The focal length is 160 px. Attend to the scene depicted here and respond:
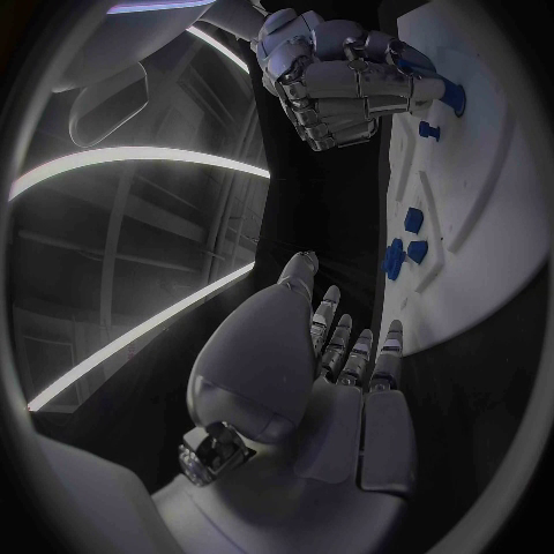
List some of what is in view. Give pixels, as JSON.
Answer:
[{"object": "board", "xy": [485, 231]}]

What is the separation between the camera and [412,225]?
111 millimetres

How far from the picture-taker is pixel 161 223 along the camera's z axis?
5.091ft

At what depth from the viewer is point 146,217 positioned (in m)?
1.378
